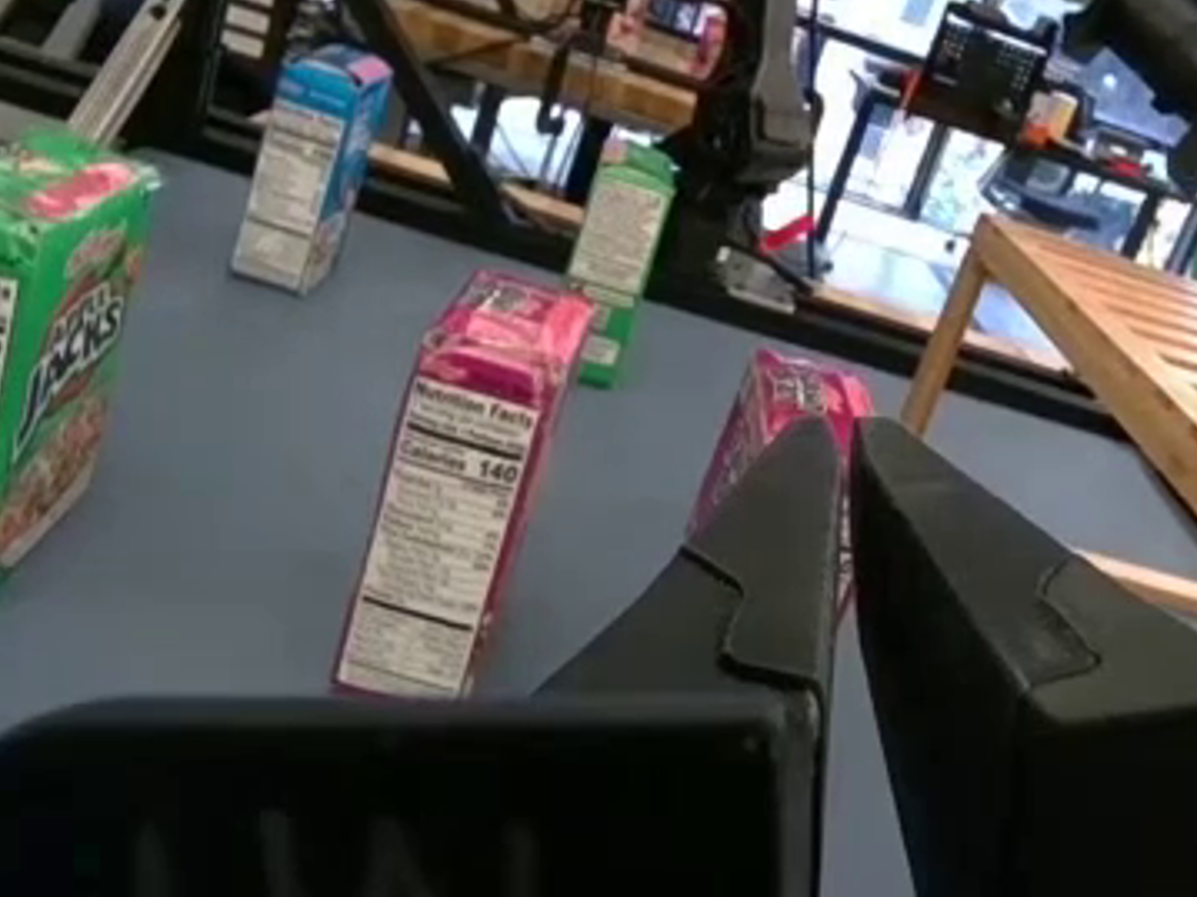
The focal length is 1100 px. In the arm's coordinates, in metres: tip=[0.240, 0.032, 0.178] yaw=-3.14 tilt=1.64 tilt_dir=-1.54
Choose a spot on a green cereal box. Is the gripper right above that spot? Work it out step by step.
Green cereal box: at (8, 235)
Where the gripper would land: below the image
Offset right in the image: about -0.183 m
Offset up in the image: about 0.164 m
Image right, in the arm's axes = (cos(yaw), sin(yaw)) = (cos(-3.14), sin(-3.14)) = (-1.000, -0.002)
Image up, in the arm's axes = (-sin(yaw), cos(yaw)) = (0.002, -1.000)
Move = offset right * image right + offset up * image up = -0.183 * (-1.000, -0.002) + 0.164 * (0.002, -1.000) = (0.183, -0.164) m
Target = tip + move = (0.240, 0.032) + (0.183, -0.164) = (0.423, -0.132) m
Length of the move = sqrt(0.183^2 + (-0.164)^2) = 0.246 m
Lined up (within 0.02 m)? 0.246 >= 0.02, so no
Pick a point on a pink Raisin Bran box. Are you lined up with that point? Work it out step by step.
Pink Raisin Bran box: at (511, 331)
Where the gripper would land: below the image
Offset right in the image: about -0.061 m
Offset up in the image: about 0.194 m
Image right, in the arm's axes = (cos(yaw), sin(yaw)) = (cos(-3.14), sin(-3.14)) = (-1.000, -0.002)
Image up, in the arm's axes = (-sin(yaw), cos(yaw)) = (0.002, -1.000)
Move = offset right * image right + offset up * image up = -0.061 * (-1.000, -0.002) + 0.194 * (0.002, -1.000) = (0.061, -0.194) m
Target = tip + move = (0.240, 0.032) + (0.061, -0.194) = (0.301, -0.162) m
Length of the move = sqrt(0.061^2 + (-0.194)^2) = 0.203 m
Lined up (within 0.02 m)? 0.203 >= 0.02, so no
